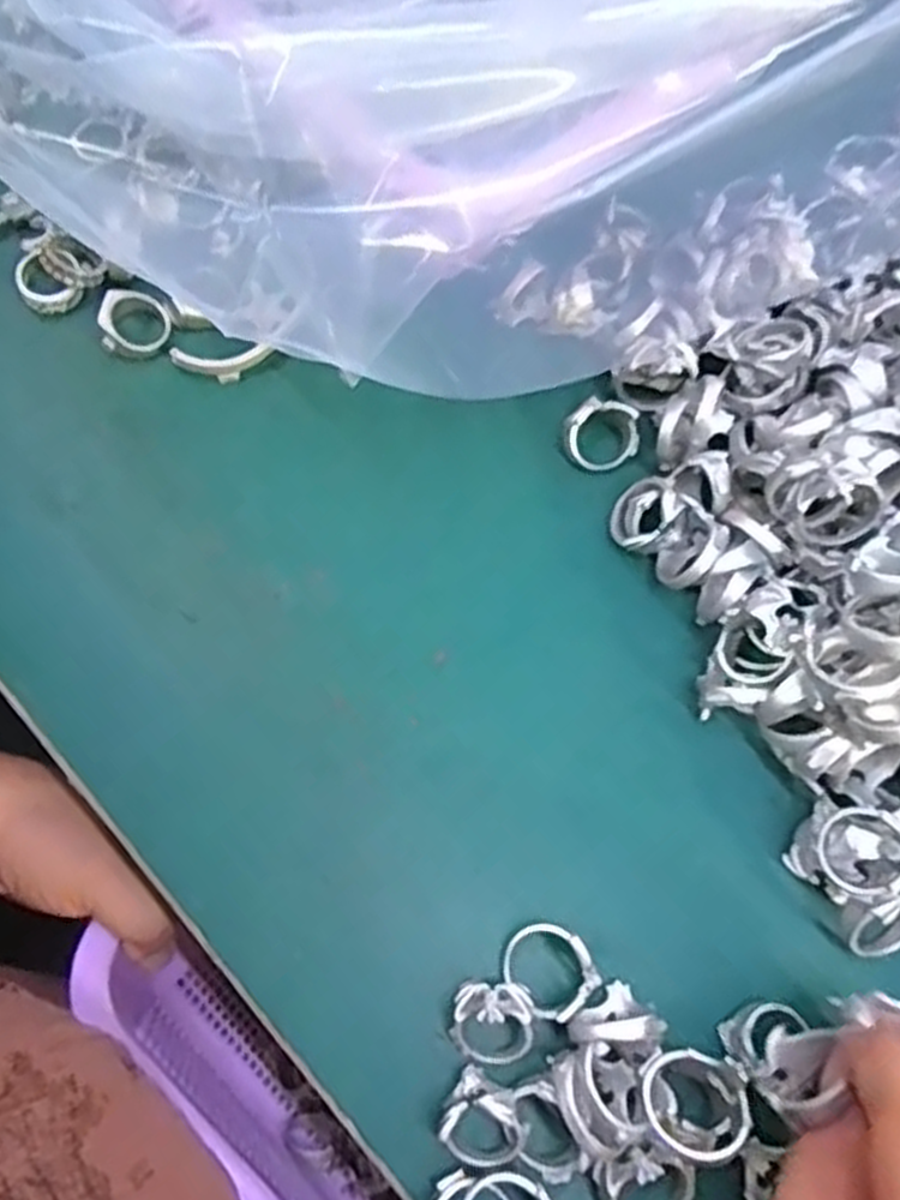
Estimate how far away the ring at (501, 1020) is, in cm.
25.5
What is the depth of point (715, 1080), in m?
0.24
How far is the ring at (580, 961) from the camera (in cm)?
26.0
